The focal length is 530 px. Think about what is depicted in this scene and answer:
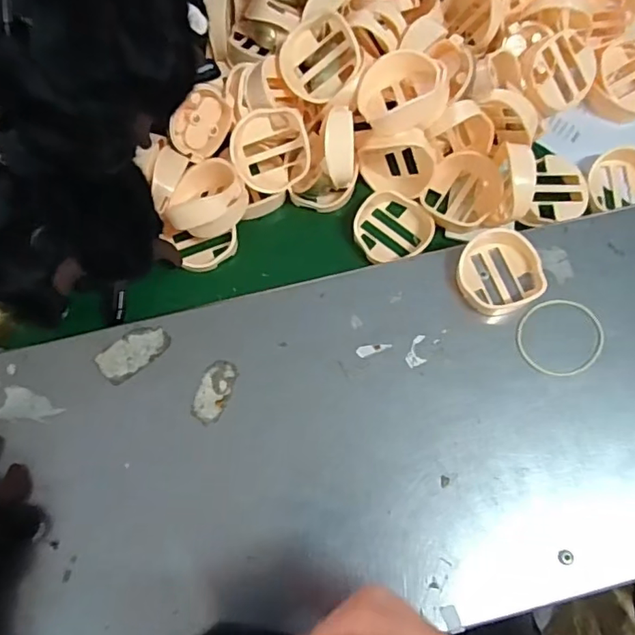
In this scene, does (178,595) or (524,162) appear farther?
(524,162)

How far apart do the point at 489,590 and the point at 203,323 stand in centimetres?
25.0

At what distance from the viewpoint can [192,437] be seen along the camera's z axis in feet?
1.11

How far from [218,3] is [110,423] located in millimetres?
317

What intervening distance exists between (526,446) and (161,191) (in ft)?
0.98

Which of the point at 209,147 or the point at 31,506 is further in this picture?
the point at 209,147

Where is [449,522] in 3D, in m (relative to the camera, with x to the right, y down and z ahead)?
(0.083, 0.129, 0.326)

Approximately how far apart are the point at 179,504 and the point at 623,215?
0.37m

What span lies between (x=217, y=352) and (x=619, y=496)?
0.902 feet

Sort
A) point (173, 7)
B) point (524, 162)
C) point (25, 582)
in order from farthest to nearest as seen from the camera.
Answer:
1. point (524, 162)
2. point (173, 7)
3. point (25, 582)

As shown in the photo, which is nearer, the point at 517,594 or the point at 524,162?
the point at 517,594

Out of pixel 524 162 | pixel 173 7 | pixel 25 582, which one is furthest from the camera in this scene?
pixel 524 162

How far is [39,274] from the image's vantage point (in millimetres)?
352

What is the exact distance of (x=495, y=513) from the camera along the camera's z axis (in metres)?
0.33

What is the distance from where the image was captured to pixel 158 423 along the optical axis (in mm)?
340

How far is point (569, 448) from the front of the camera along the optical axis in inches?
13.40

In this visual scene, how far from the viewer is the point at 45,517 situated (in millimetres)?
318

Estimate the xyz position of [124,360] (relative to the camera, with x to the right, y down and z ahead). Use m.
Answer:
(-0.129, 0.030, 0.353)

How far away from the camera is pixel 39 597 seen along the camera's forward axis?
30.4 cm

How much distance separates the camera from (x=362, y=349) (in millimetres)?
360

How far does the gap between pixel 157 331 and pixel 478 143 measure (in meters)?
0.28

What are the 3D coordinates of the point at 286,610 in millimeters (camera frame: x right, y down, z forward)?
(-19, 176, 305)

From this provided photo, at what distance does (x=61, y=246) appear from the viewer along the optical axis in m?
0.35
